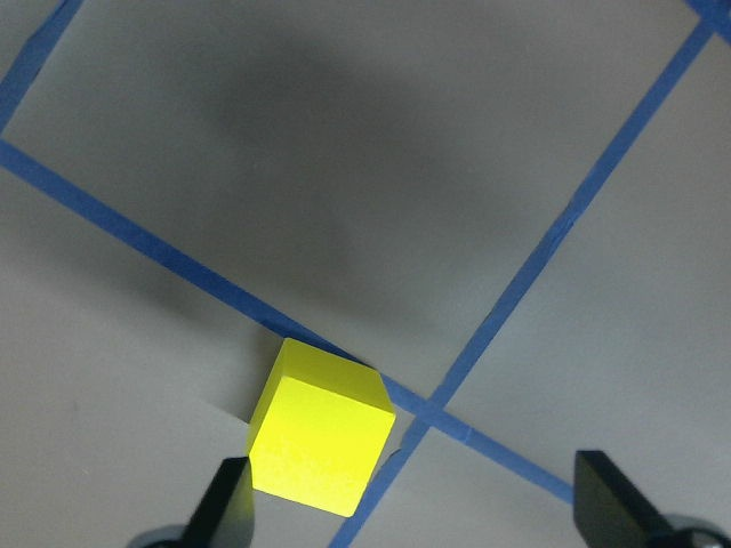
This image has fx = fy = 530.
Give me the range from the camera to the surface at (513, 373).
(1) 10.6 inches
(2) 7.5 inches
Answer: 1
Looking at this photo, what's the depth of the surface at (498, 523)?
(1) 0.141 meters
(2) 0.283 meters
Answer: 2
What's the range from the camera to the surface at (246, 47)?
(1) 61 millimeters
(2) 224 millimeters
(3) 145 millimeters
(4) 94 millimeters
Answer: 2
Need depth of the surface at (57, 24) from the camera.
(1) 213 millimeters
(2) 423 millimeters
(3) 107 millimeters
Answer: 1
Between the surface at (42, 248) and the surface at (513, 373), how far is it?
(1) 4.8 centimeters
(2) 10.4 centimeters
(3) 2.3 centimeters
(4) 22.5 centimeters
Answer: 4
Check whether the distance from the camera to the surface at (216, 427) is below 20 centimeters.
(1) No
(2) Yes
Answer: 1
